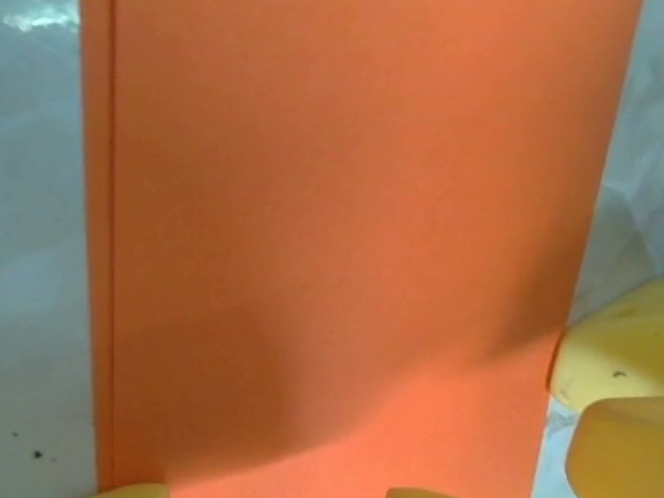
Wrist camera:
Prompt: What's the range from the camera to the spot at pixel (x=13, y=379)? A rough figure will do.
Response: Approx. 3 inches.

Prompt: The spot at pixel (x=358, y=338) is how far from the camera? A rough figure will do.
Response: Approx. 4 inches.

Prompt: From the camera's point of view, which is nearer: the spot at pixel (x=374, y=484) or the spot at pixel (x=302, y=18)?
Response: The spot at pixel (x=302, y=18).

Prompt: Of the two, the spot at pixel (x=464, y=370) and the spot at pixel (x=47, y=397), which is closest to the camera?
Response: The spot at pixel (x=47, y=397).

